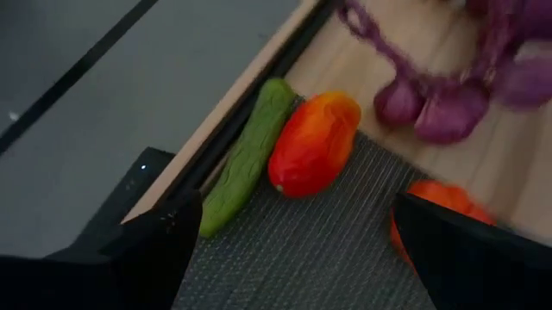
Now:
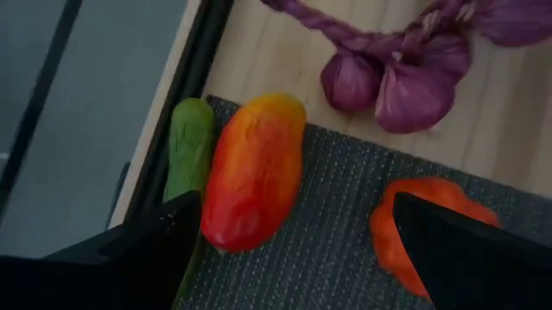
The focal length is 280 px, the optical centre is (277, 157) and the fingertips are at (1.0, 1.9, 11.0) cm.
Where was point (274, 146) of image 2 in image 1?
[341, 125]
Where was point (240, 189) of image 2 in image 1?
[311, 143]
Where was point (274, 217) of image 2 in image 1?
[327, 174]
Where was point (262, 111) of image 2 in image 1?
[336, 99]
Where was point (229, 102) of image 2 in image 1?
[300, 96]
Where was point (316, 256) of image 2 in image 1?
[338, 231]
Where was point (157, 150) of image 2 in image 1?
[237, 110]
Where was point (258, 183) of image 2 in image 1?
[327, 143]
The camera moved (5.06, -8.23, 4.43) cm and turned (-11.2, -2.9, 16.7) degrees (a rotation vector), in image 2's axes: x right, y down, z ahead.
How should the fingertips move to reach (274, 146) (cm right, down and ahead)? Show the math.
Match in image 1: (341, 125)
Lens distortion: small
Without the rotation = (341, 125) rotated by (11.2, 2.9, -16.7) degrees = (339, 47)
Parallax in y = 47 − 146 = -99 px
Pixels from centre = 47 − 157 = -110 px
Depth = (focal length × move down − pixels from centre × move ahead) / parallax = (280 × (-8.23) − (-110) × 4.43) / (-99) = (-2304.4 − (-487.3)) / (-99) = -1817.1 / (-99) = 18.4 cm
Right of the camera = (x − centre x) × depth / focal length = (274 − 277) × 18.4 / 280 = -0.2 cm
Down from the camera = (y − centre y) × depth / focal length = (146 − 157) × 18.4 / 280 = -0.7 cm
Offset = (right, down, depth) − fingertips = (-0.2, -0.7, 18.4) − (1.0, 1.9, 11.0) = (-1.2, -2.6, 7.4) cm
If I closed now, would that point be between the fingertips? no
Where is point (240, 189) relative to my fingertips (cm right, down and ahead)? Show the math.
Match in image 1: (311, 143)
Lens distortion: small
Without the rotation = (311, 143) rotated by (11.2, 2.9, -16.7) degrees = (313, 76)
Parallax in y = 76 − 189 = -113 px
Pixels from centre = 76 − 157 = -81 px
Depth = (focal length × move down − pixels from centre × move ahead) / parallax = (280 × (-8.23) − (-81) × 4.43) / (-113) = (-2304.4 − (-358.83)) / (-113) = -1945.57 / (-113) = 17.2 cm
Right of the camera = (x − centre x) × depth / focal length = (240 − 277) × 17.2 / 280 = -2.3 cm
Down from the camera = (y − centre y) × depth / focal length = (189 − 157) × 17.2 / 280 = 2.0 cm
Offset = (right, down, depth) − fingertips = (-2.3, 2.0, 17.2) − (1.0, 1.9, 11.0) = (-3.3, 0.1, 6.2) cm
If I closed now, would that point be between the fingertips? no
